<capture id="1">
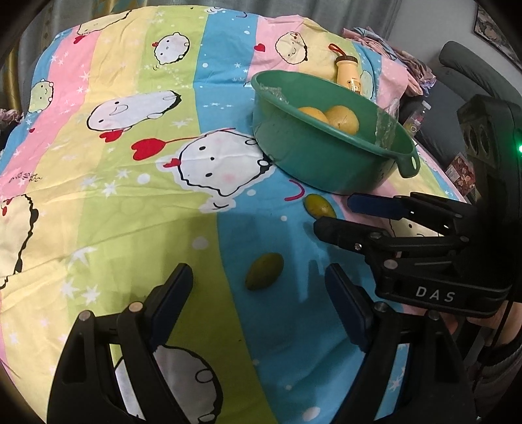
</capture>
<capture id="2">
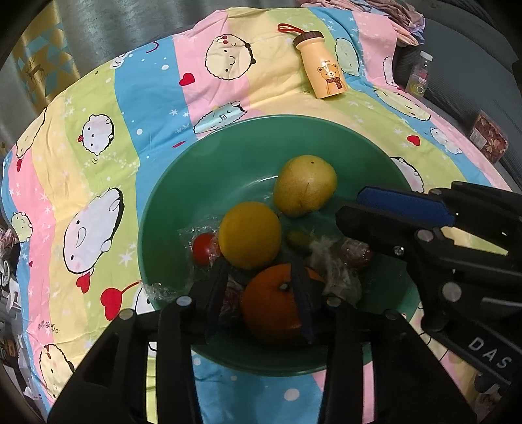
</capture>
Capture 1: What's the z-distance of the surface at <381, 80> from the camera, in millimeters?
486 mm.
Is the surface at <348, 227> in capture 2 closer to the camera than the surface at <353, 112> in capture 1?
Yep.
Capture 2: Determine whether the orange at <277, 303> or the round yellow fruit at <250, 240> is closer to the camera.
The orange.
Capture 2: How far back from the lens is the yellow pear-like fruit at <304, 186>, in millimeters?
171 mm.
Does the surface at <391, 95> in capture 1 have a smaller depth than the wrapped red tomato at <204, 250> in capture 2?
Nope.
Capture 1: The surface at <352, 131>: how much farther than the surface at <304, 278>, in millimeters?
116 mm.
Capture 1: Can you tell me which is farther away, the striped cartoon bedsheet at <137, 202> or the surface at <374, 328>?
The striped cartoon bedsheet at <137, 202>.
